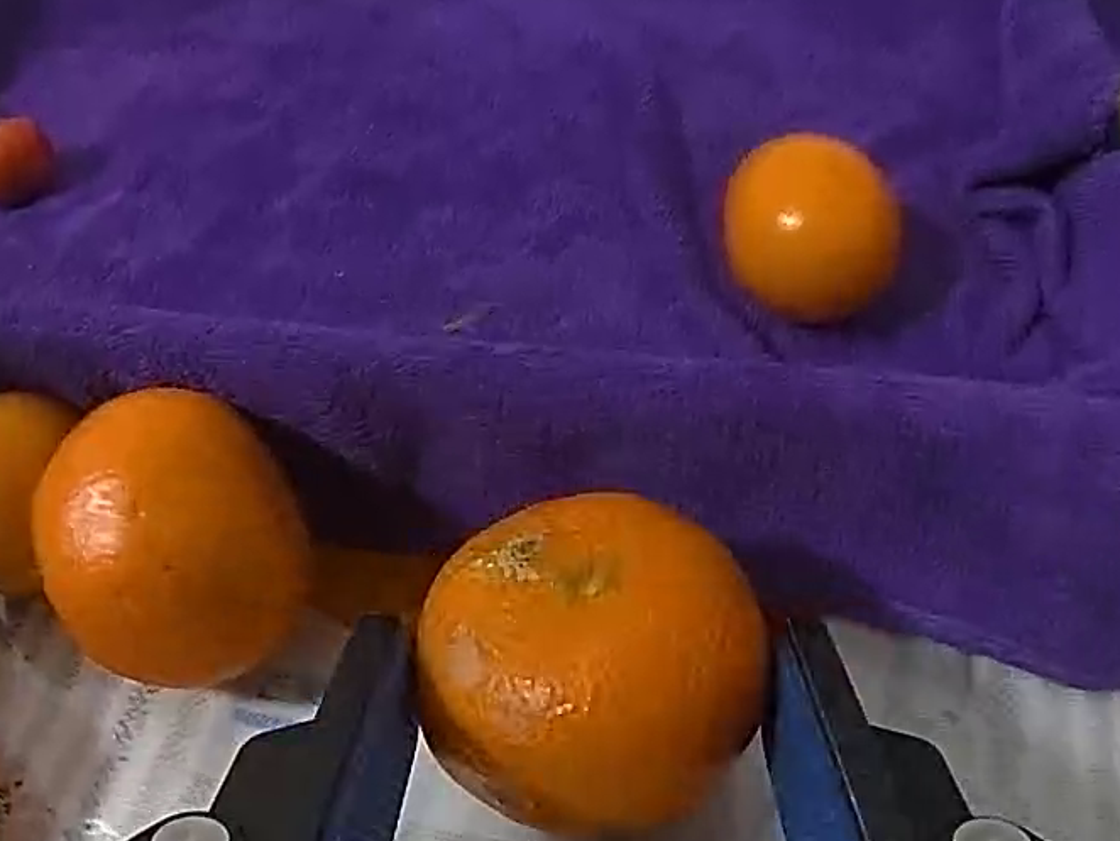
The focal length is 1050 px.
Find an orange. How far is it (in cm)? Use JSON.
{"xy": [592, 645], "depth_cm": 10.1}
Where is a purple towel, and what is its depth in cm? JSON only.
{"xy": [396, 148], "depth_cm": 23.7}
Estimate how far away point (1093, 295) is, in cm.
16.7
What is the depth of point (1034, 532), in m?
0.128
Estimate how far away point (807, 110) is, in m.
0.239
